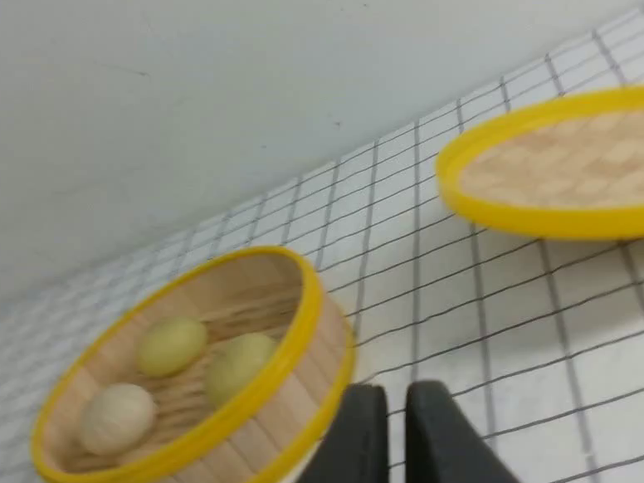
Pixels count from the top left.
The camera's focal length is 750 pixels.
How far away from the viewer does the surface at (237, 199) sit? (in cm) approx. 88.9 cm
Range to the surface at (641, 346)? (in cm) approx. 38.7 cm
Give me the range from the camera to the surface at (345, 193). (in cm) approx. 74.6 cm
